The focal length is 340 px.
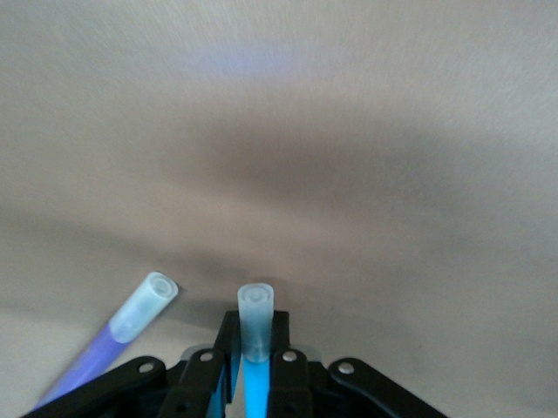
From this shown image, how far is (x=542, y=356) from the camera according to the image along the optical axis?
0.588ft

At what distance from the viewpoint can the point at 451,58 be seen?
0.403 ft

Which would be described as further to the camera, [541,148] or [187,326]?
[187,326]

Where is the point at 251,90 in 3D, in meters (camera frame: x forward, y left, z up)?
(0.127, 0.011, 0.045)

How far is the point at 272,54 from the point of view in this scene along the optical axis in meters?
0.122

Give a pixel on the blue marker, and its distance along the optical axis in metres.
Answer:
(256, 335), 0.147 metres

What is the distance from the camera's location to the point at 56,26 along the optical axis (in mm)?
119

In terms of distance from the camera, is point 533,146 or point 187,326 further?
point 187,326

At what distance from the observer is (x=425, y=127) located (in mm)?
132

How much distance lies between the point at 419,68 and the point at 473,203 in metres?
0.063

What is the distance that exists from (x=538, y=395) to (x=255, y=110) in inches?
8.71

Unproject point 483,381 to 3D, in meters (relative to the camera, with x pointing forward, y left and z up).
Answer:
(0.187, -0.113, -0.096)

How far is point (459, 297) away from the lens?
16.4 centimetres

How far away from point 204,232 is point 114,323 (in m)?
0.065

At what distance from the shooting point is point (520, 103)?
0.423ft

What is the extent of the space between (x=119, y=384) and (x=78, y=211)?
7.9 cm

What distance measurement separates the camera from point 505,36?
120mm
